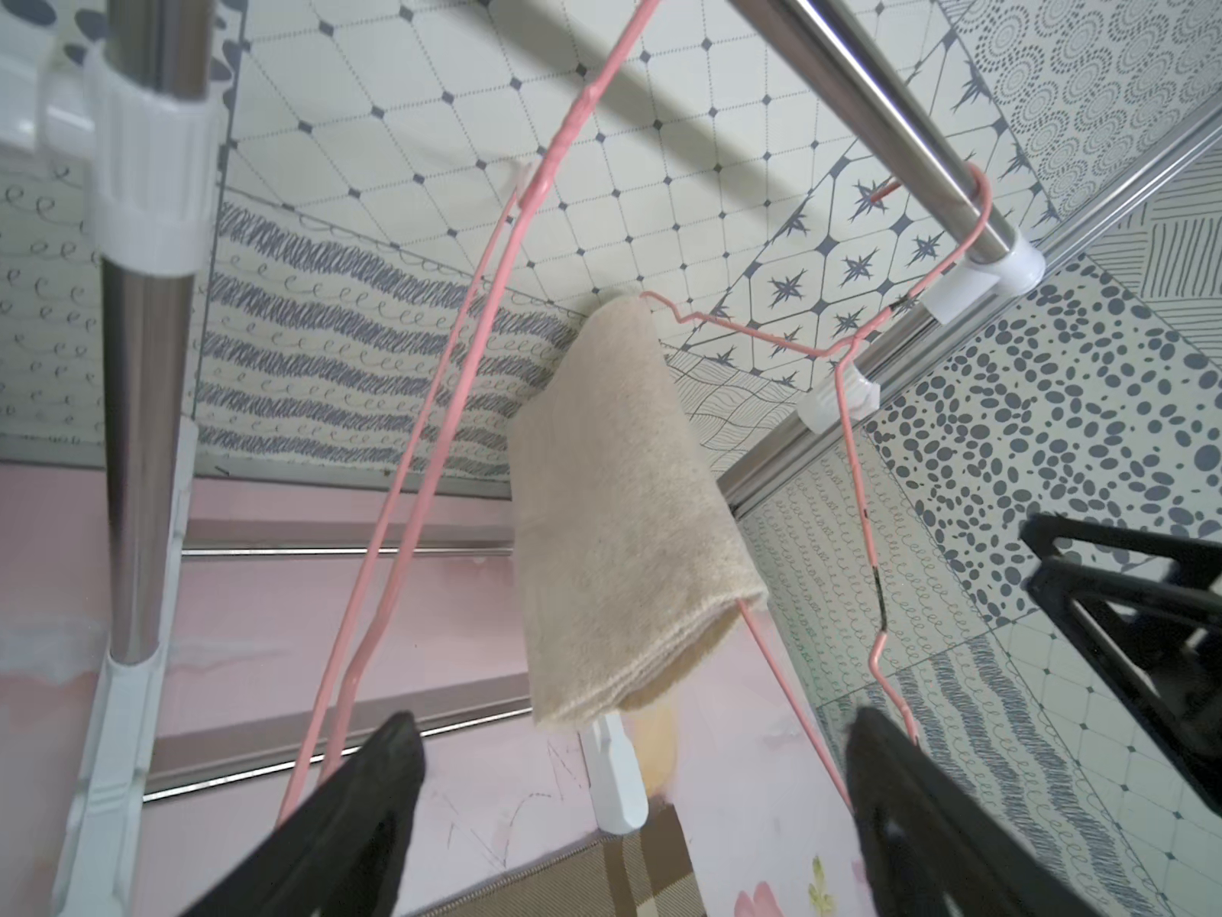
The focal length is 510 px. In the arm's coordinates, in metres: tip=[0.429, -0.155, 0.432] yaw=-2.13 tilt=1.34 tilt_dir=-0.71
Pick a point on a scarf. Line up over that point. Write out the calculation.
Scarf: pixel (618, 516)
Going straight down, the gripper lands: below the image
Error right in the image ≈ 0.090 m
Error up in the image ≈ 0.207 m
Image right, in the arm's axes = (cos(yaw), sin(yaw)) = (cos(-2.13), sin(-2.13)) = (-0.531, -0.848)
Image up, in the arm's axes = (-sin(yaw), cos(yaw)) = (0.848, -0.531)
Move = error right · image right + error up · image up = 0.090 · (-0.531, -0.848) + 0.207 · (0.848, -0.531) = (0.128, -0.186) m
New position = tip + move = (0.429, -0.155) + (0.128, -0.186) = (0.557, -0.341) m
Distance to move = √(0.128² + (-0.186)²) = 0.226 m
Lined up before the move (within 0.02 m)? 0.226 ≥ 0.02, so no
